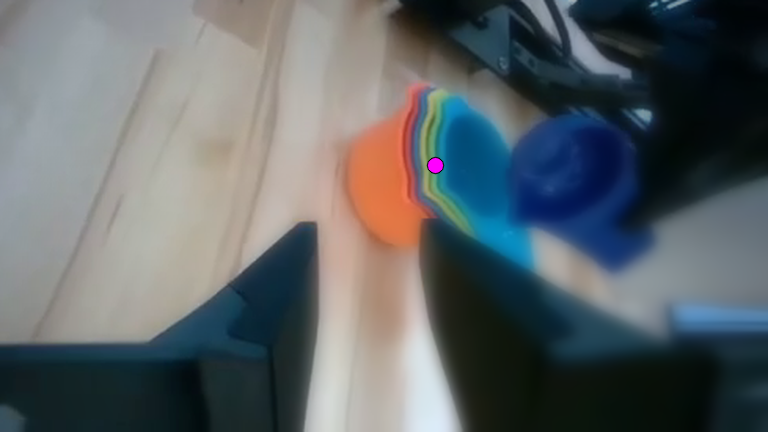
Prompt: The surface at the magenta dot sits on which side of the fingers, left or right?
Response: right

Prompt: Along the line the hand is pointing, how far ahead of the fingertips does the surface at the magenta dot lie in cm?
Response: 14.1

